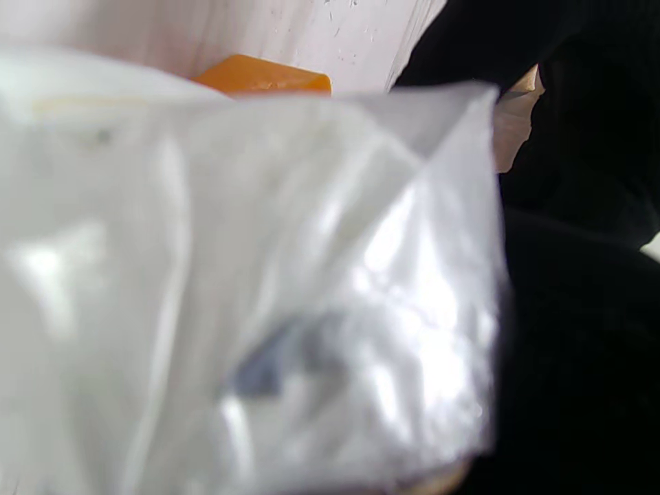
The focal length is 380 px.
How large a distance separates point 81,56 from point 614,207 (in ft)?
0.658

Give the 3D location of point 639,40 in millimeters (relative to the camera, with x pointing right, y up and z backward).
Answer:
(74, 49, -87)

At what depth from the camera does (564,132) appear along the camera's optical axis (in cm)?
10.6

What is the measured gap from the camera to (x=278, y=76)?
8.50 inches

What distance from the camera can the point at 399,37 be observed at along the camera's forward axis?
45.7 cm

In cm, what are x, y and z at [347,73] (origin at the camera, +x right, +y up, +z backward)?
(1.8, 17.5, -37.7)

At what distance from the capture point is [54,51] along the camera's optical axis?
0.489 ft

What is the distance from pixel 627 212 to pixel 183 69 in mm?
209

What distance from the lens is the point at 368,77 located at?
16.61 inches

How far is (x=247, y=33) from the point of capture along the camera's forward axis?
0.767 feet

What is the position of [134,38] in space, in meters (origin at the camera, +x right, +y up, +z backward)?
(-0.090, 0.096, -0.174)

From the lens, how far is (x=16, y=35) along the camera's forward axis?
138 mm

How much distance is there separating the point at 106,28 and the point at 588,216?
0.649ft

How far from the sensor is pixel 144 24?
6.92 inches

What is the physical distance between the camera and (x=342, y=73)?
0.365 metres

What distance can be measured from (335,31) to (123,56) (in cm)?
20.5
